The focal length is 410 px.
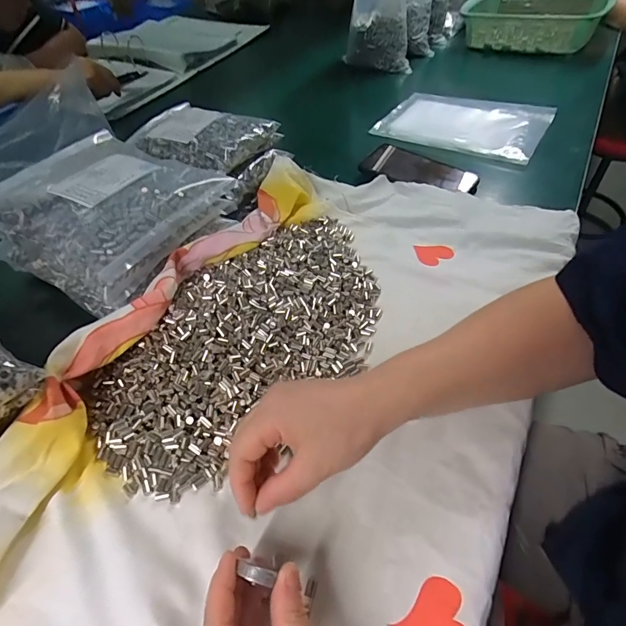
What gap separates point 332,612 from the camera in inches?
10.56

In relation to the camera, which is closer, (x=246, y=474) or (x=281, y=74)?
(x=246, y=474)

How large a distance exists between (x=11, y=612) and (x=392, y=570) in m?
0.258

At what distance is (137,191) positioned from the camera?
0.428 metres

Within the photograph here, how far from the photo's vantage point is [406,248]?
502mm

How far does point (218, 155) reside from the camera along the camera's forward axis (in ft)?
1.645

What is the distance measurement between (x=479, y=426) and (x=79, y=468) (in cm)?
33.6

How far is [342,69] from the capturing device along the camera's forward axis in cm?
94.6

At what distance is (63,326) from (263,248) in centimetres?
26.6

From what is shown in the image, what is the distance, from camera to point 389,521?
0.302 m

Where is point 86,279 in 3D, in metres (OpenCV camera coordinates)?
(-0.228, -0.034, 0.409)

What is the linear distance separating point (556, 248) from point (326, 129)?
71.8 cm

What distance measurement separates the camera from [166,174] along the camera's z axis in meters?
0.459

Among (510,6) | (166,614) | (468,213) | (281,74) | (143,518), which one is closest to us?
(166,614)

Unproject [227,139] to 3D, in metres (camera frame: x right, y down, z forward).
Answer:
(-0.110, -0.222, 0.520)

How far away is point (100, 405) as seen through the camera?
1.232 feet

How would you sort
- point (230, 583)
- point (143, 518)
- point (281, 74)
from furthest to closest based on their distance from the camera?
point (281, 74) → point (143, 518) → point (230, 583)

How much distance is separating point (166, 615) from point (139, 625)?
17 mm

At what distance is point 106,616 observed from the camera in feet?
0.868

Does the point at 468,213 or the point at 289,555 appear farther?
the point at 468,213

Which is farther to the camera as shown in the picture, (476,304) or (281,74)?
(281,74)

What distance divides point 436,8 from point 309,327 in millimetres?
1012

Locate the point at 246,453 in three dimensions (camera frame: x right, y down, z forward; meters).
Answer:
(-0.042, 0.087, 0.254)
